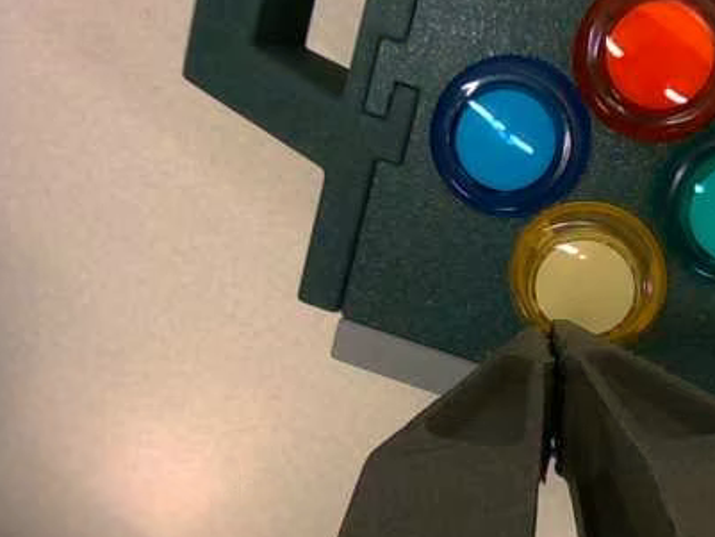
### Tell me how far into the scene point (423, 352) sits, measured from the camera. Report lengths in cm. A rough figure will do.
Roughly 17 cm from the viewpoint.

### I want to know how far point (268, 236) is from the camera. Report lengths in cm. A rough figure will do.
27 cm from the camera.

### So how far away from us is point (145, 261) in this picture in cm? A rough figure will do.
Close to 29 cm.

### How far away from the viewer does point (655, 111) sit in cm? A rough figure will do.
I'd estimate 13 cm.

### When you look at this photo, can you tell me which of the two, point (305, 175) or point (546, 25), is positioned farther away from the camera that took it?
point (305, 175)

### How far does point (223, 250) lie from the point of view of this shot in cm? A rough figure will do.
Looks like 28 cm.

